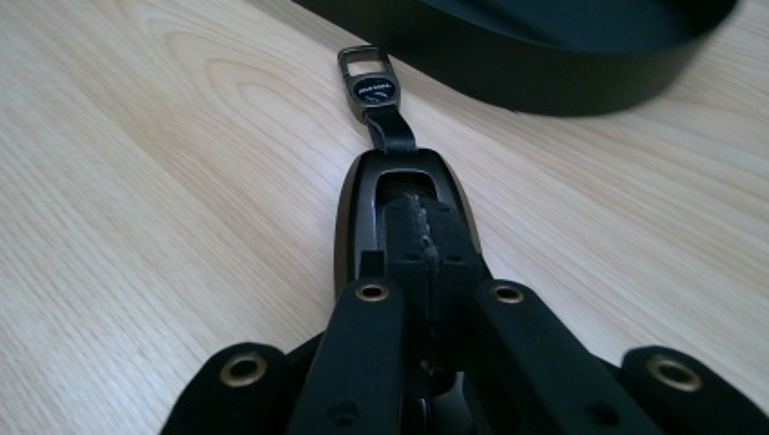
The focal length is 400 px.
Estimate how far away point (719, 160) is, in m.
0.15
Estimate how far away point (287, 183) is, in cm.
13.7
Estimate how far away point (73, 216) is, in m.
0.13
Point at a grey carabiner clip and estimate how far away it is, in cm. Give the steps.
Position in the image: (372, 86)
Opposite edges: (346, 87), (394, 75)
Span in the image = √((394 − 346)² + (87 − 75)²) = 49 px
Actual span ≈ 2.0 cm
Depth = focal length × actual span ÷ span in the image = 400 × 2.0 ÷ 49 = 16.3 cm
